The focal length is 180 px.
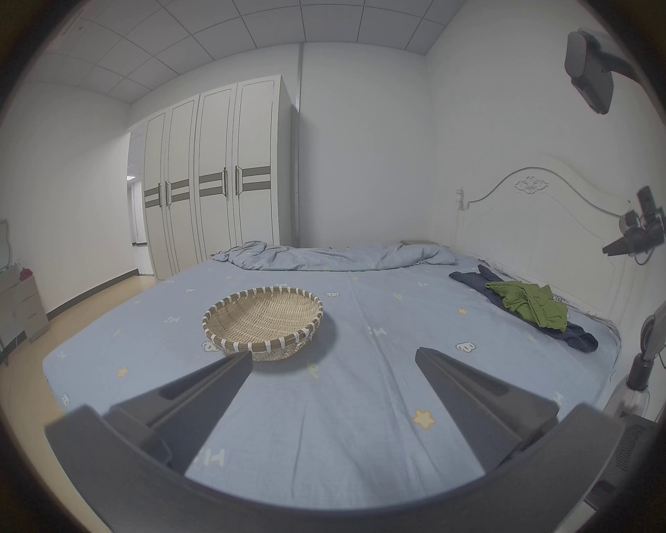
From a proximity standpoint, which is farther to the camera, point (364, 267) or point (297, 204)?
point (297, 204)

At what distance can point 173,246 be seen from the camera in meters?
1.397

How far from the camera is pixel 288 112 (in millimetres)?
1371

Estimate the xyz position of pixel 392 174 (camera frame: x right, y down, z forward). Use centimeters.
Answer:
(63.1, -98.3, 173.3)

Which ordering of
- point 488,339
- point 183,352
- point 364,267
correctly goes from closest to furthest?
point 183,352
point 488,339
point 364,267

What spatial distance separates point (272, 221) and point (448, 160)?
5.741ft

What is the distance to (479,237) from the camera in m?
1.099

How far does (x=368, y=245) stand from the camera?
1.211 m

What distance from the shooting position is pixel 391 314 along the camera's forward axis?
0.519 metres

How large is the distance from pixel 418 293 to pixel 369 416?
1.739 ft

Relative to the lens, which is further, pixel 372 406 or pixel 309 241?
pixel 309 241

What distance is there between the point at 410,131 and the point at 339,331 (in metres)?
2.152

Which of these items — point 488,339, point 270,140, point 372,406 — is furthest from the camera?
point 270,140

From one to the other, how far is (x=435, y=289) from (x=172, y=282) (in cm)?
121.6

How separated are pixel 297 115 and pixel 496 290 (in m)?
2.183

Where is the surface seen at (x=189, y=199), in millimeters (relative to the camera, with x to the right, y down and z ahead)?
(-1275, -600, 1276)

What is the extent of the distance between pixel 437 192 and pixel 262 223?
1.787 metres

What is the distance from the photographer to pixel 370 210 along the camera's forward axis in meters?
1.846

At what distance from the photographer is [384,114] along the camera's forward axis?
1.515m

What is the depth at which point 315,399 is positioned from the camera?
25.5 cm

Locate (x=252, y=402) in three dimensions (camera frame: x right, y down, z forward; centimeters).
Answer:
(-13.4, 22.6, 23.7)

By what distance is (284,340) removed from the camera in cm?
29.3

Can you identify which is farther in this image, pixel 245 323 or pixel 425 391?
pixel 245 323
